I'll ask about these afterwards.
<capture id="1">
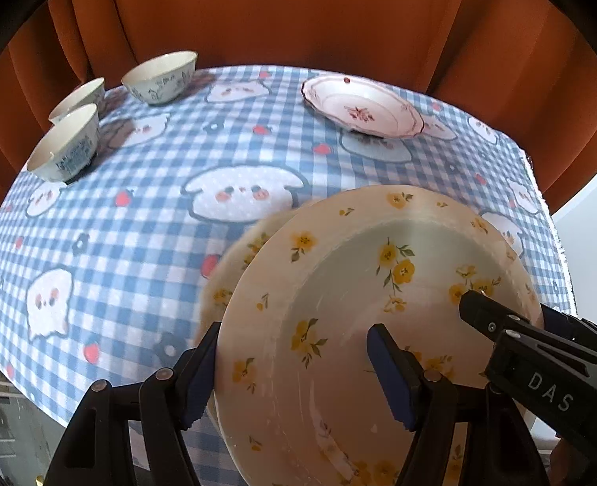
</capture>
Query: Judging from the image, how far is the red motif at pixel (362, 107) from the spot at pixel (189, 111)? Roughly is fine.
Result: Roughly 0.25 metres
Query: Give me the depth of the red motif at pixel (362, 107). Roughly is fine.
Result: Roughly 0.32 metres
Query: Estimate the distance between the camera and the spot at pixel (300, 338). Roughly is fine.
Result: Roughly 0.10 metres
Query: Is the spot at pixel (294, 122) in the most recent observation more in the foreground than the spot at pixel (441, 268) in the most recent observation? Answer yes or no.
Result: No
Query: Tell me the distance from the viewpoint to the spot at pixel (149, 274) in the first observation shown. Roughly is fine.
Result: Roughly 0.18 metres
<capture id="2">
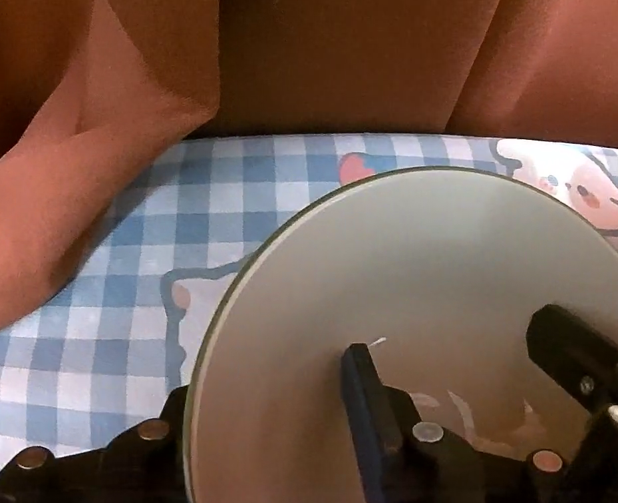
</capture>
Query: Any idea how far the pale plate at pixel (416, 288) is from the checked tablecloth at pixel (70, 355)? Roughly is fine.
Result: Roughly 0.13 metres
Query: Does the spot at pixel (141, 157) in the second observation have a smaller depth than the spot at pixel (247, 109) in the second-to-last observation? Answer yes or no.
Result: Yes
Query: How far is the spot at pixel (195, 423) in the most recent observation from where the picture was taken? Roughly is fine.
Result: Roughly 0.07 metres
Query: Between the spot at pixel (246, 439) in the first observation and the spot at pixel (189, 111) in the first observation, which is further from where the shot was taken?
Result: The spot at pixel (189, 111) in the first observation
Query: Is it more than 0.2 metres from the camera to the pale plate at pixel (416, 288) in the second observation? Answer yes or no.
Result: No
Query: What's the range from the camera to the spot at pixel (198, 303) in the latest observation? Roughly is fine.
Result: Roughly 0.15 metres
